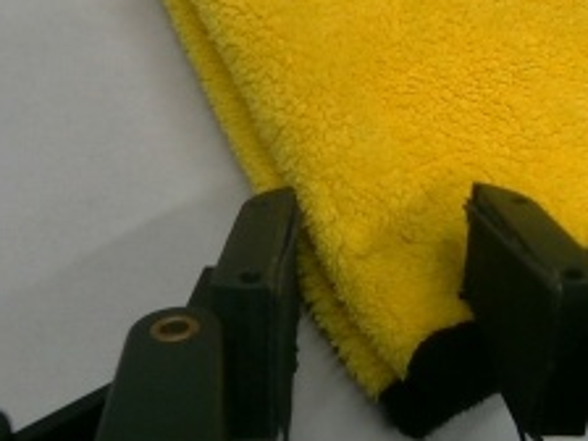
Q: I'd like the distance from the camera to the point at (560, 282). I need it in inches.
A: 2.5 in.
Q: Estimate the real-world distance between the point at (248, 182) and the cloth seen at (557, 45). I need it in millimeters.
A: 81 mm.
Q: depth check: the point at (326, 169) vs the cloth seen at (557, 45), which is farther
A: The cloth seen at (557, 45).
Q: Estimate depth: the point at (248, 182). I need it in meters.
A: 0.119 m.
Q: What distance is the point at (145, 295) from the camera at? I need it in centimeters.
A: 10.7 cm.
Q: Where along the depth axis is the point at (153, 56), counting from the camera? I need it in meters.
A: 0.127 m.
